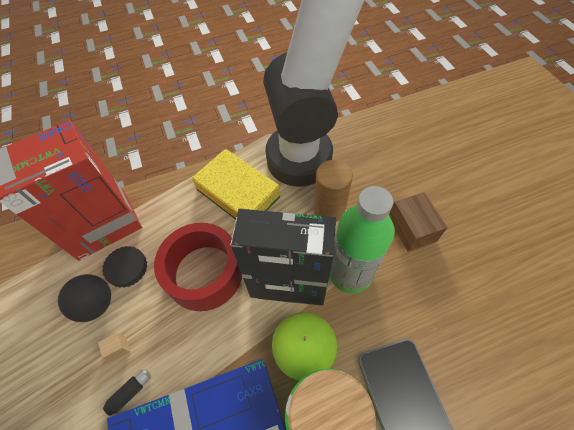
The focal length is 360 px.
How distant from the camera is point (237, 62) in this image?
1.968 metres

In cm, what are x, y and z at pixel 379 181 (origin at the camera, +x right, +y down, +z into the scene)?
(14.0, -5.0, 55.1)

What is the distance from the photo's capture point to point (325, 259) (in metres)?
0.330

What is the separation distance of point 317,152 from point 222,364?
313 mm

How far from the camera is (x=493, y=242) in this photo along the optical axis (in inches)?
19.51

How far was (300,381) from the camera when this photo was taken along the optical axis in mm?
313

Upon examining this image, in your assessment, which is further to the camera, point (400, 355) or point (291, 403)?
point (400, 355)

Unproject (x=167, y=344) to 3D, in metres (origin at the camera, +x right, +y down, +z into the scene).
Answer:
(-0.144, 0.156, 0.440)

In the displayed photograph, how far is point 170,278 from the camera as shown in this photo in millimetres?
448

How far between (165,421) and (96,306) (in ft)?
0.498

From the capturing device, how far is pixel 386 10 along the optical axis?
7.119 feet

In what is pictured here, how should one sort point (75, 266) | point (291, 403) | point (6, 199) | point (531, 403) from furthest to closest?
point (75, 266) → point (531, 403) → point (6, 199) → point (291, 403)

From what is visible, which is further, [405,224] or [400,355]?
[405,224]

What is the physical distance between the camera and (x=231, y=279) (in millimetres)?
433

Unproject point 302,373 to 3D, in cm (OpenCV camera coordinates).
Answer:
(1.6, 16.3, 37.3)

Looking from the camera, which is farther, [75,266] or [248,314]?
[75,266]

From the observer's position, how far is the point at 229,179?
20.50 inches

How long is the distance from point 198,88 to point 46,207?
1.617m

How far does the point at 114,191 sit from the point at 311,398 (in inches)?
12.73

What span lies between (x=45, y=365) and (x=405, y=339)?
16.75 inches

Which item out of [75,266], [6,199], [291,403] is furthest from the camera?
[75,266]

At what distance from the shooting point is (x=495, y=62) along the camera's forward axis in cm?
191.3

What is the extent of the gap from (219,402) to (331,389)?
0.150 m
